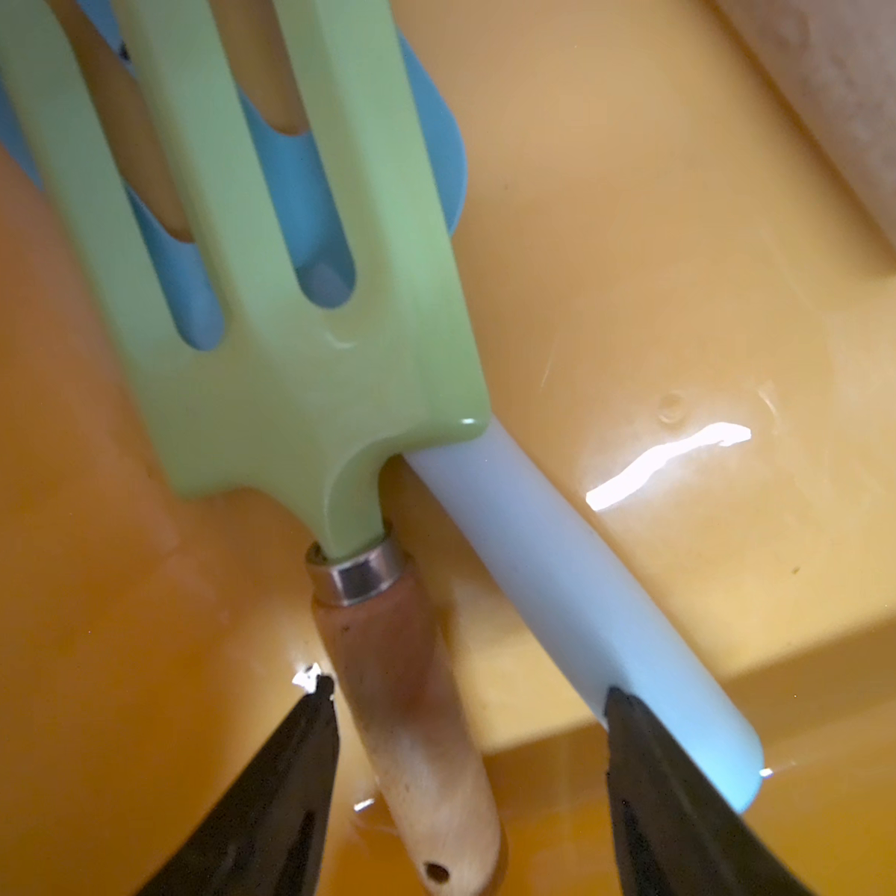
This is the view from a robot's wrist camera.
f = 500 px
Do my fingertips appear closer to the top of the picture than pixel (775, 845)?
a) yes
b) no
a) yes
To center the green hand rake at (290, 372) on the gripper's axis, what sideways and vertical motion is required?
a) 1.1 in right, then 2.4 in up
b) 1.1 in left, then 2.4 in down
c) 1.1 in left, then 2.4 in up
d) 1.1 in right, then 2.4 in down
c) 1.1 in left, then 2.4 in up
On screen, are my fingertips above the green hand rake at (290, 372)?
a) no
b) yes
a) no
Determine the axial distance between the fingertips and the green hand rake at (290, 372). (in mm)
17 mm
